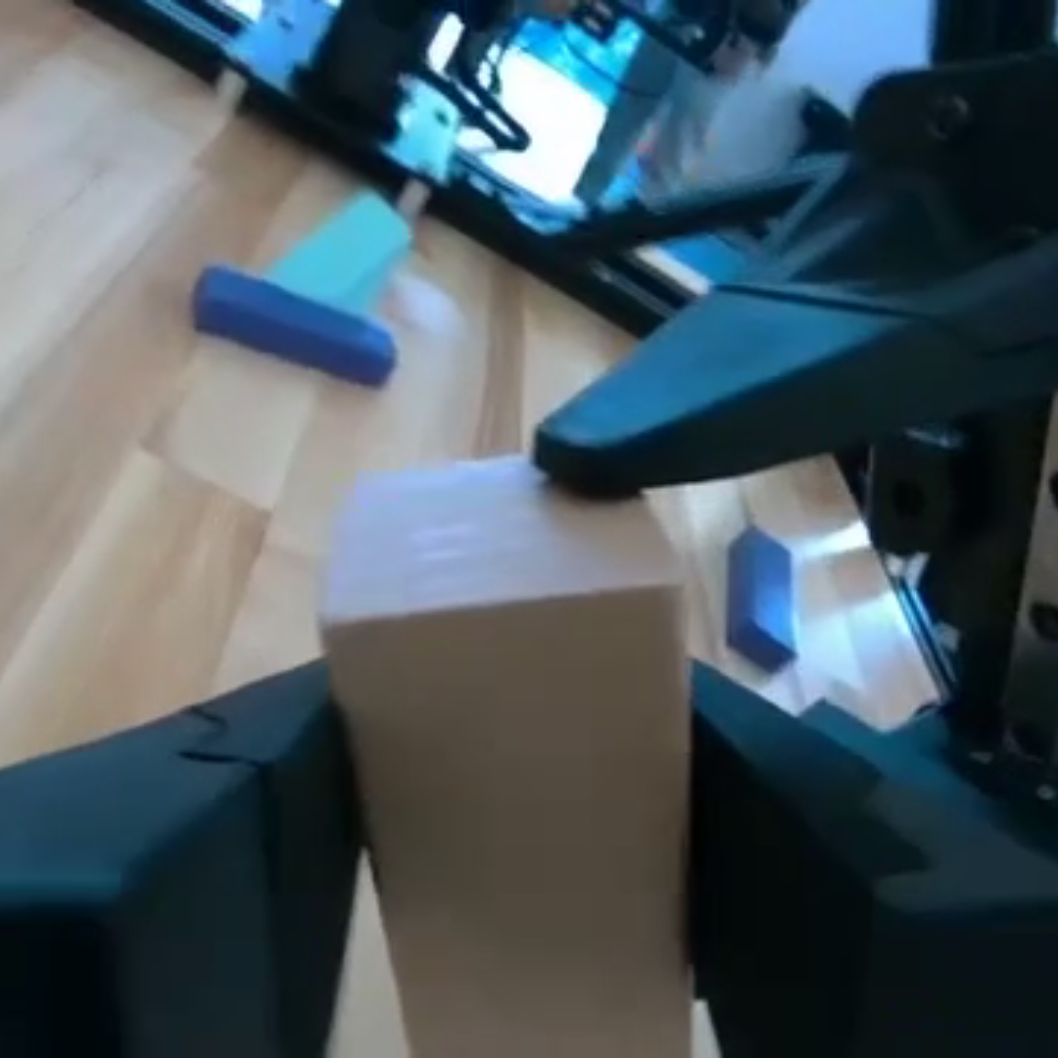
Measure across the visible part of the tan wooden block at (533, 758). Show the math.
True size: about 2.9 cm
Endpoints: (357, 766), (685, 753)
Size in pixels = sqrt((685 - 357)^2 + (766 - 753)^2) = 328 px
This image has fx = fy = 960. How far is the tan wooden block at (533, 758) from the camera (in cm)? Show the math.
Depth = focal length * true size / size in pixels = 960 * 2.9 / 328 = 8.5 cm
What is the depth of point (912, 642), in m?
0.465
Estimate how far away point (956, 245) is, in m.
0.113
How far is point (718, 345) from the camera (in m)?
0.103
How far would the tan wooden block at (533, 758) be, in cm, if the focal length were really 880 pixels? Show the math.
Depth = focal length * true size / size in pixels = 880 * 2.9 / 328 = 7.8 cm
